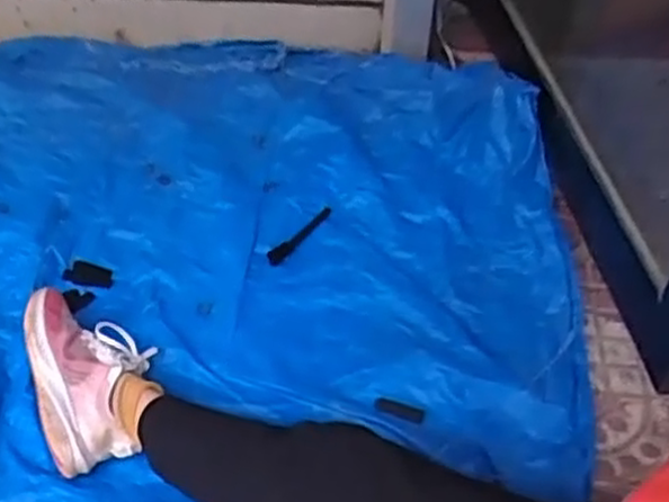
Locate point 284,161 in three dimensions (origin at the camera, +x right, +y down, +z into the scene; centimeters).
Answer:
(-7.9, -13.9, 127.4)

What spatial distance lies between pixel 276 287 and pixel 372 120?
15.36 inches

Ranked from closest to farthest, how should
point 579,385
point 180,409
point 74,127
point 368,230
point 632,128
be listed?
1. point 180,409
2. point 579,385
3. point 368,230
4. point 74,127
5. point 632,128

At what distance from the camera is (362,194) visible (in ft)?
4.031

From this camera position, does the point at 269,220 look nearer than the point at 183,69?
Yes

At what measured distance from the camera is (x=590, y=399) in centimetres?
101.0

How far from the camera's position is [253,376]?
983 mm

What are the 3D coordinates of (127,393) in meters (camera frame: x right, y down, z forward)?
(-0.229, 0.158, 0.879)

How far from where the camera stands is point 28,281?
107.2 cm

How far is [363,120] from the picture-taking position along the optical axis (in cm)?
135.4

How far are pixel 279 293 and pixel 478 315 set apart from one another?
259mm

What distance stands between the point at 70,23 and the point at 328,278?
70.6cm

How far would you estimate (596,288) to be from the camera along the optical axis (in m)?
1.151

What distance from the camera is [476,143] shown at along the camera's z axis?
129.2 centimetres

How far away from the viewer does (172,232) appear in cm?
115.8

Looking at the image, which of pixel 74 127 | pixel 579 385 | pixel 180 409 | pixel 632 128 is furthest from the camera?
pixel 632 128

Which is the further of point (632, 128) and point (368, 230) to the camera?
point (632, 128)

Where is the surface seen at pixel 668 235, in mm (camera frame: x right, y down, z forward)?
(530, -23, 1384)

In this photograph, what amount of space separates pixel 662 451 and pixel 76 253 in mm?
782

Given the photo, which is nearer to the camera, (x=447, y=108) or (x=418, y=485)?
(x=418, y=485)

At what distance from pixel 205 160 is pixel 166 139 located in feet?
0.276

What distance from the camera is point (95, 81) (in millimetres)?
1408

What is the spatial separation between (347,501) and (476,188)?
2.508 ft
